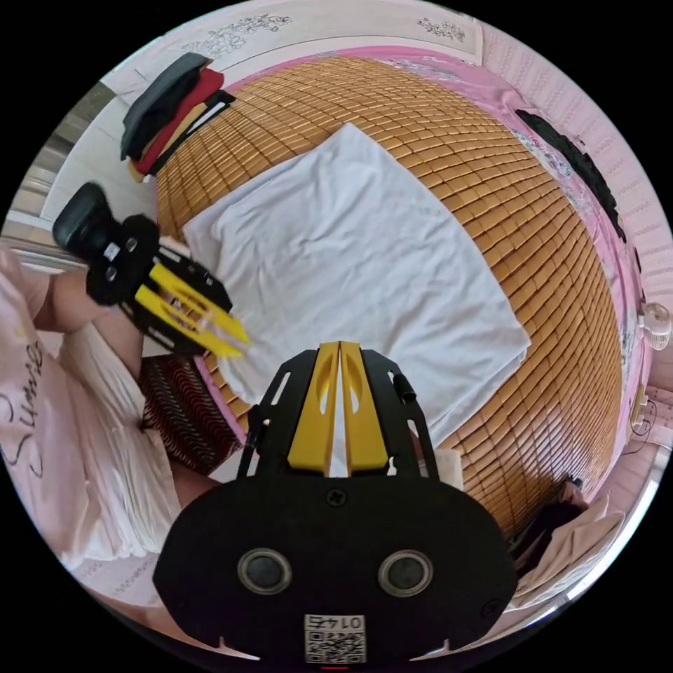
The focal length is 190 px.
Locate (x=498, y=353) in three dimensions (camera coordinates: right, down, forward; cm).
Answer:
(20.5, 1.5, 20.1)

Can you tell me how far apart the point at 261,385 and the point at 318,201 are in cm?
25.6

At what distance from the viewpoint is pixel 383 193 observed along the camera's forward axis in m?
0.222

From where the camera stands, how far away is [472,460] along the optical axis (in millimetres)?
205

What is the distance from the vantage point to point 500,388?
20.5 centimetres

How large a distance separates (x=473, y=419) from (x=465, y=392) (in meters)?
0.043

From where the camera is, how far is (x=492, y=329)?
20.5cm

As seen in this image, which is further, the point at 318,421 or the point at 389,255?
the point at 389,255

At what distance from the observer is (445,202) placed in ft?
0.708

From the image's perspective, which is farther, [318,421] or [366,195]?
[366,195]

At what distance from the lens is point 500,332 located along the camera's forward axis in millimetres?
202

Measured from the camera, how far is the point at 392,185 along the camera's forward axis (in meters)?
0.221

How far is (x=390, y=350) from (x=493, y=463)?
0.240 metres

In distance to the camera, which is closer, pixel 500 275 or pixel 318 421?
pixel 318 421

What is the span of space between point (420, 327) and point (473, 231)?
0.169m

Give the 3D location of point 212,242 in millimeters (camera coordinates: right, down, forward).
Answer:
(-194, -153, 244)

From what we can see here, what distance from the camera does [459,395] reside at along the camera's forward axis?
20.7 cm

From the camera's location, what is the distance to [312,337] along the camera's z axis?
0.236 metres

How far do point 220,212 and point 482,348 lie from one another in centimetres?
43.0

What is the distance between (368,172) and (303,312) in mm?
229

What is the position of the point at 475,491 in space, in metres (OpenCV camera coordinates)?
(0.210, 0.226, 0.200)
